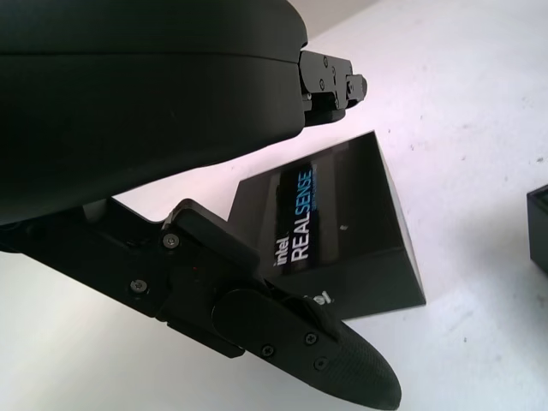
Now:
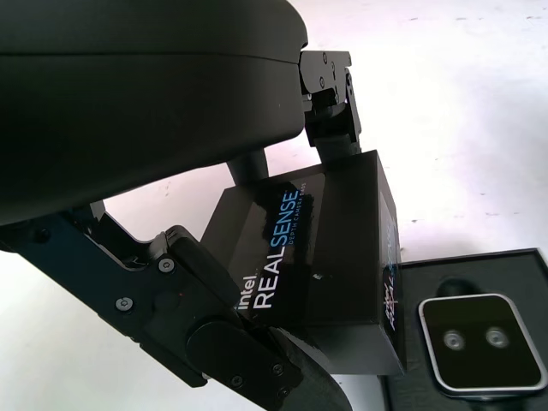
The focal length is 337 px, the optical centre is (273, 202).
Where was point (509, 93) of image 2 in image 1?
out of view
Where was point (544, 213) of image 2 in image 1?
out of view
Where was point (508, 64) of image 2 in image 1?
out of view
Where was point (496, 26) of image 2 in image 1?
out of view
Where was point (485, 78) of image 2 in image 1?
out of view
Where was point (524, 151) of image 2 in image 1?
out of view
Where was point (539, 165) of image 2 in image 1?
out of view
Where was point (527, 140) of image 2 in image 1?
out of view
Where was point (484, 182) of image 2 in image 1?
out of view
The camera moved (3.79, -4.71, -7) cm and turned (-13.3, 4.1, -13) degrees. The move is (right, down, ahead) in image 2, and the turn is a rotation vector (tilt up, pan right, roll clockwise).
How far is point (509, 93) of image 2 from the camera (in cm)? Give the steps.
Match in image 1: out of view, so can't triangulate
Depth by eye ≈ 26.6 cm
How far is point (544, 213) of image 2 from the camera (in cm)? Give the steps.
Match in image 1: out of view, so can't triangulate
Depth by eye ≈ 21.4 cm
